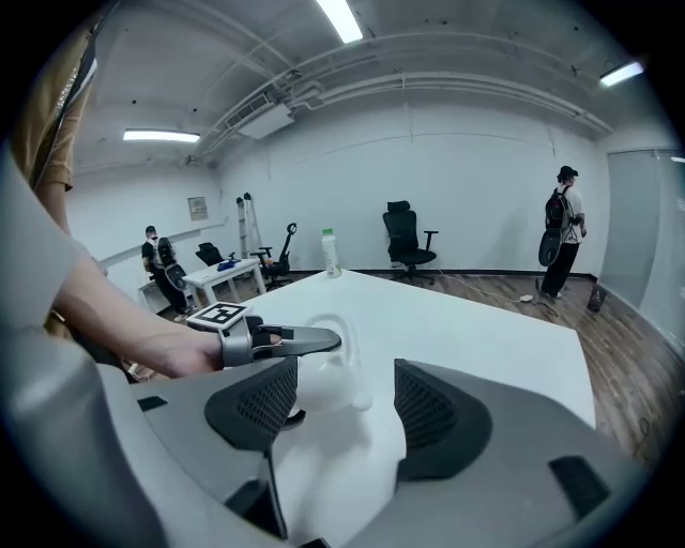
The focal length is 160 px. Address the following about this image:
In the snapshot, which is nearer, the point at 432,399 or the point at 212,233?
the point at 432,399

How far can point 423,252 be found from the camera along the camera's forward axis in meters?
2.051

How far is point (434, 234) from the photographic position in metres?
2.201

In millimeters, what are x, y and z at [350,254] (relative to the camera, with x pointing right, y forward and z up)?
(137, 2796, 432)

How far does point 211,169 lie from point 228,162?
54.2 centimetres

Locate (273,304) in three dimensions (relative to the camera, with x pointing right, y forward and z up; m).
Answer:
(-0.237, 0.523, -0.088)

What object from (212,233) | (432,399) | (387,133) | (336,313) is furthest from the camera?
(212,233)

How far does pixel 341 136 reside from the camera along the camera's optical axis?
2.071 metres

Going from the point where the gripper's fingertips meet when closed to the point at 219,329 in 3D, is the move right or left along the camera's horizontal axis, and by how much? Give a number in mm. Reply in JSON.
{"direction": "left", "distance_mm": 126}

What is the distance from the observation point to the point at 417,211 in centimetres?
215.9

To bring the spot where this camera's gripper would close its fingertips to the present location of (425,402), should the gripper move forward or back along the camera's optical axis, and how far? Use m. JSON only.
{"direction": "back", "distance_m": 0.032}

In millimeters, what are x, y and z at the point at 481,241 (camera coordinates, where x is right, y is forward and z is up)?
(2099, 1965, 570)

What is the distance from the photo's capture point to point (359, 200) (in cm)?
239.6

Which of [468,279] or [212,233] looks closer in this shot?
[468,279]

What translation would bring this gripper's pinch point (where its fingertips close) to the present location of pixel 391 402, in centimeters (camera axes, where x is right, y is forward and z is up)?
(8.0, 9.6, -13.5)

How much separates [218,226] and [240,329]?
14.909ft

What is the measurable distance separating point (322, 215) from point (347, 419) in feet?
9.339

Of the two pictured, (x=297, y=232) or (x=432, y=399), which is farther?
(x=297, y=232)

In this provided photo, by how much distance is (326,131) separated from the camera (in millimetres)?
2097

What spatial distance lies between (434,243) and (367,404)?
2563 millimetres

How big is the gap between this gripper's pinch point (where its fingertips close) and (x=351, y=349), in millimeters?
223

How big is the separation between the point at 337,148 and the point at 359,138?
14.70 inches

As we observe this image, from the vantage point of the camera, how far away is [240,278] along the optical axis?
11.455 ft

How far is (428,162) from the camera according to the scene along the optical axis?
1.837 metres

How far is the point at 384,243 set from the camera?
99.15 inches

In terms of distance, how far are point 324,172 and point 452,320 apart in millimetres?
2840

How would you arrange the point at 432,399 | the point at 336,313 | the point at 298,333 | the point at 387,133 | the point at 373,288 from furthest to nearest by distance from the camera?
the point at 387,133 > the point at 373,288 > the point at 336,313 > the point at 298,333 > the point at 432,399
